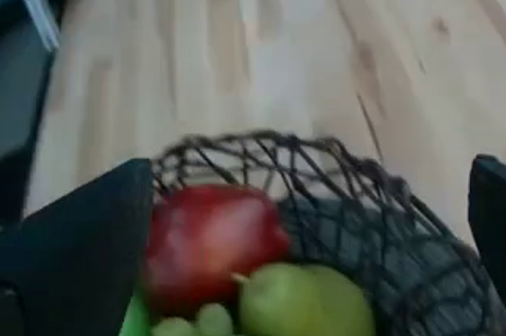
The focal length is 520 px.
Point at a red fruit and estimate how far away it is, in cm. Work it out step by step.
Pixel: (217, 233)
Edges: (185, 189), (230, 298)
Span in pixels = √((230 − 185)² + (298 − 189)²) = 118 px
Actual span ≈ 6.5 cm
Depth = focal length × actual span ÷ span in pixels = 520 × 6.5 ÷ 118 = 28.6 cm
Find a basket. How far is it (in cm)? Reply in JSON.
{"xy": [366, 230], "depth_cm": 32.5}
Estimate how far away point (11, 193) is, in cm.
56.1
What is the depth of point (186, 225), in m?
0.28
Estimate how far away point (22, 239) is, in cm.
7.0
